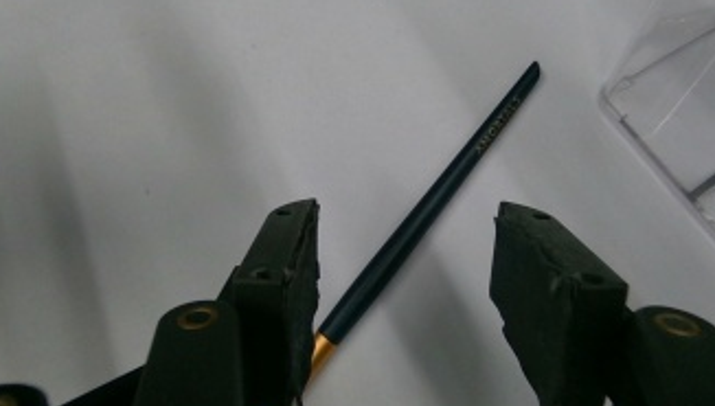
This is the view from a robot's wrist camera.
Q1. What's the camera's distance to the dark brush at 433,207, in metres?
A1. 0.144 m

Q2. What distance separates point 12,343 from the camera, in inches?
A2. 6.1 in

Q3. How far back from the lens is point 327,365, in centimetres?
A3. 13.7 cm

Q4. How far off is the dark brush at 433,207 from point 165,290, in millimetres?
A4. 89 mm

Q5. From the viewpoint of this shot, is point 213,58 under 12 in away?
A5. yes

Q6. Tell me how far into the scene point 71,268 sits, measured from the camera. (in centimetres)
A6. 16.1 cm

